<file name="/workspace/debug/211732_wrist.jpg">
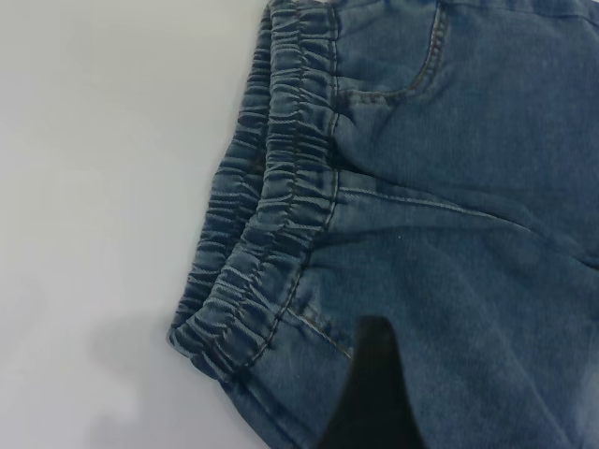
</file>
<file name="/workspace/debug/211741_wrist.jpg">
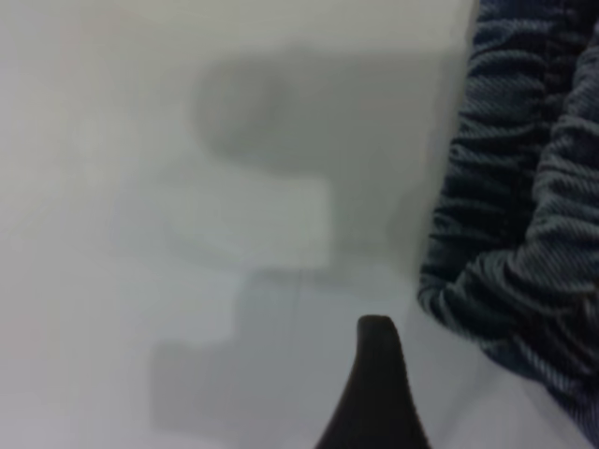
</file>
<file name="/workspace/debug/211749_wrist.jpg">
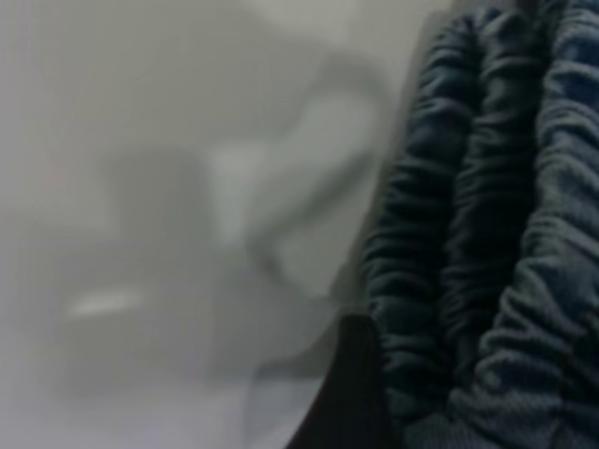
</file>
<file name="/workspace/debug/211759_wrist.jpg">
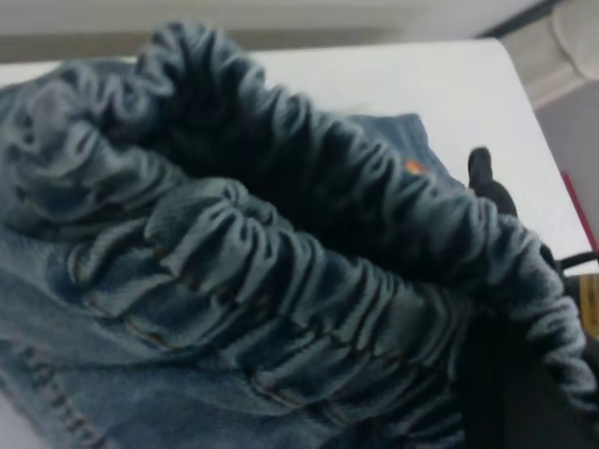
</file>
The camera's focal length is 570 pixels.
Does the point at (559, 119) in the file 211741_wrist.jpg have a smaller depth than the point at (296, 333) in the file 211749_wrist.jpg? yes
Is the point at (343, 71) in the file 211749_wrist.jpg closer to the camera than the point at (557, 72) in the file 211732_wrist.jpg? yes
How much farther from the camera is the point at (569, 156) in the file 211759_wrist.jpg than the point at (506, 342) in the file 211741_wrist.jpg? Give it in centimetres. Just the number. 108
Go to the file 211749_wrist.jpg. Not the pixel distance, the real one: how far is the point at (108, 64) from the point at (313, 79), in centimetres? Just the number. 5
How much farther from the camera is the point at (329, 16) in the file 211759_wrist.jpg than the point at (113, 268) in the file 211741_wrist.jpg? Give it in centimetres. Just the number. 41
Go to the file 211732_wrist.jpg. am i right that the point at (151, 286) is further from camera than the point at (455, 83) no
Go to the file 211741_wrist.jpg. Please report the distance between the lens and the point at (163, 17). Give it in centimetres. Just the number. 14
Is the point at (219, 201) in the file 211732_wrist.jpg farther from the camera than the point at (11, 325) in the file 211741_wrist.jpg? yes
